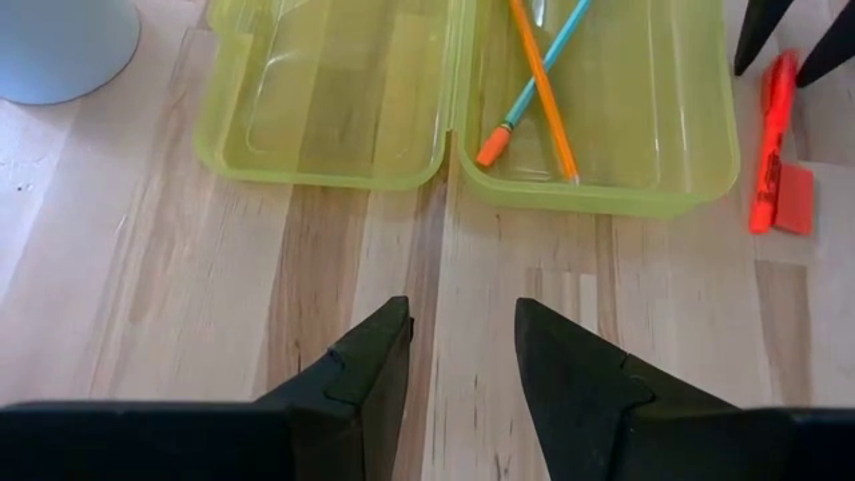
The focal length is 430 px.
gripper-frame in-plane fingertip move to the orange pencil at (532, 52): 5.3 centimeters right, 7.6 centimeters up
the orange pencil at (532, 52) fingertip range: 21.9 centimeters
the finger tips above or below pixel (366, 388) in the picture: Above
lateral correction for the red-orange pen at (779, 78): Right
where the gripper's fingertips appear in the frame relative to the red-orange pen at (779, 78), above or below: Below
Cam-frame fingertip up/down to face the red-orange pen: Up
